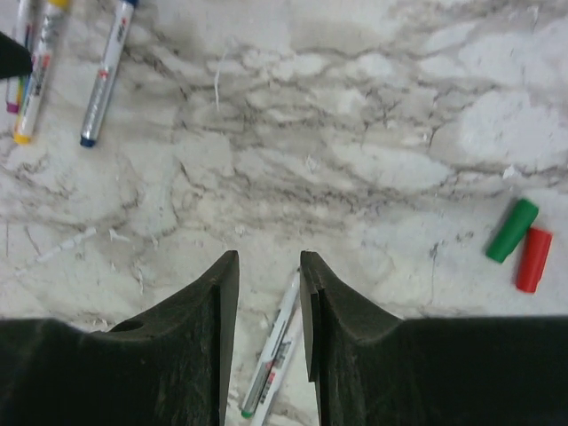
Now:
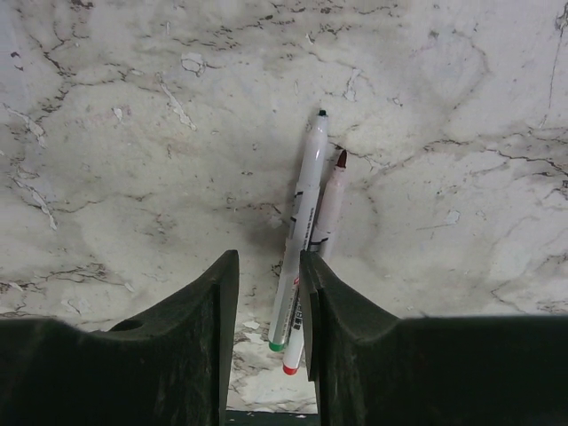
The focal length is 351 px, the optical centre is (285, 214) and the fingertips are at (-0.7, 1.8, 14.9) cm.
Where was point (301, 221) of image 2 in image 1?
[276, 328]
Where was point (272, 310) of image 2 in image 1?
[248, 384]
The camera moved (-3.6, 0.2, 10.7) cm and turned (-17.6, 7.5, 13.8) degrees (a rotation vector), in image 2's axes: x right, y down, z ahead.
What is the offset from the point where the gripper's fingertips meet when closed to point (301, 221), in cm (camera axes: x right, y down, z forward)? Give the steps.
Same point in image 1: (276, 328)
Lens distortion: small
With the camera's turn undone = (276, 328) rotated by (17.6, -7.5, -13.8) degrees = (245, 222)
Disparity in x = 245 - 301 = -56 px
Pixels from centre = 245 - 285 = -40 px
Depth = (focal length × move right - pixels from centre × move ahead) / disparity = (351 × (-3.6) - (-40) × 10.7) / (-56) = (-1263.6 - (-428)) / (-56) = -835.6 / (-56) = 14.9 cm
Right of the camera = (x - centre x) × depth / focal length = (301 - 285) × 14.9 / 351 = 0.7 cm
Down from the camera = (y - centre y) × depth / focal length = (221 - 214) × 14.9 / 351 = 0.3 cm
From the fingertips = (right, down, depth) - fingertips = (0.7, 0.3, 14.9) - (-0.7, 1.8, 14.9) = (1.4, -1.5, 0.0) cm
Is that point where the fingertips would close? maybe
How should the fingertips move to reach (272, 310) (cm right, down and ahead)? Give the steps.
Same point in image 1: (248, 384)
Lens distortion: small
With the camera's turn undone = (248, 384) rotated by (17.6, -7.5, -13.8) degrees = (233, 276)
Disparity in x = 233 - 272 = -39 px
Pixels from centre = 233 - 285 = -52 px
Depth = (focal length × move right - pixels from centre × move ahead) / disparity = (351 × (-3.6) - (-52) × 10.7) / (-39) = (-1263.6 - (-556.4)) / (-39) = -707.2 / (-39) = 18.1 cm
Right of the camera = (x - centre x) × depth / focal length = (272 - 285) × 18.1 / 351 = -0.7 cm
Down from the camera = (y - centre y) × depth / focal length = (310 - 214) × 18.1 / 351 = 5.0 cm
From the fingertips = (right, down, depth) - fingertips = (-0.7, 5.0, 18.1) - (-0.7, 1.8, 14.9) = (0.0, 3.2, 3.2) cm
Is that point where the fingertips would close? no
